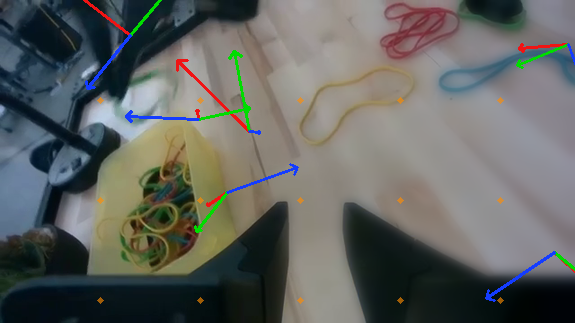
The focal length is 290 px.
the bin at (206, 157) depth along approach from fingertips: 0.214 m
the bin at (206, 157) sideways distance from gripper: 0.106 m left
